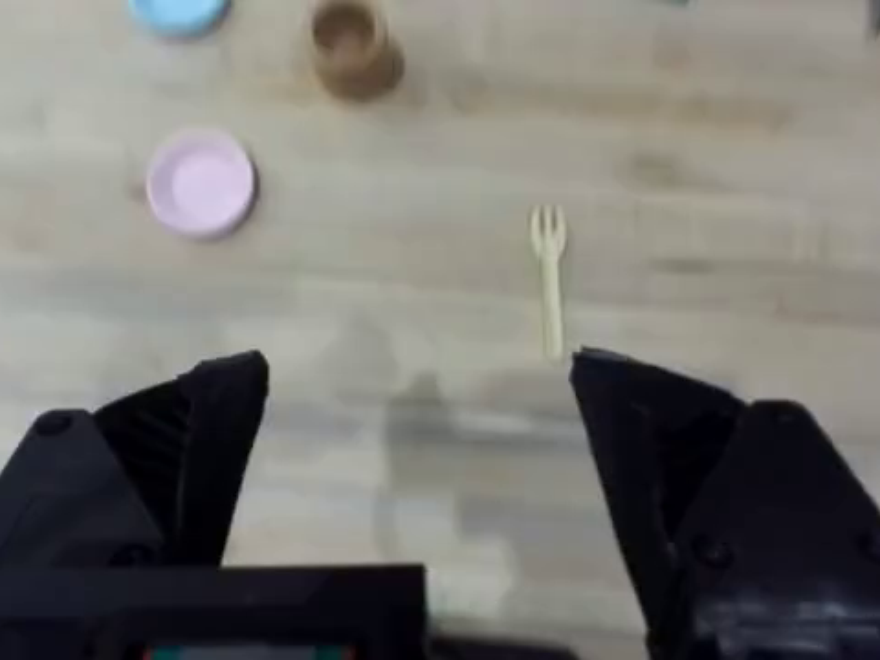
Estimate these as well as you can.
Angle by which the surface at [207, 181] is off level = 3°
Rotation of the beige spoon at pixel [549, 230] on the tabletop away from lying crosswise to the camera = 89°
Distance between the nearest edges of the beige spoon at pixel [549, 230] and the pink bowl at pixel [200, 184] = 20.1 cm
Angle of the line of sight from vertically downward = 6°
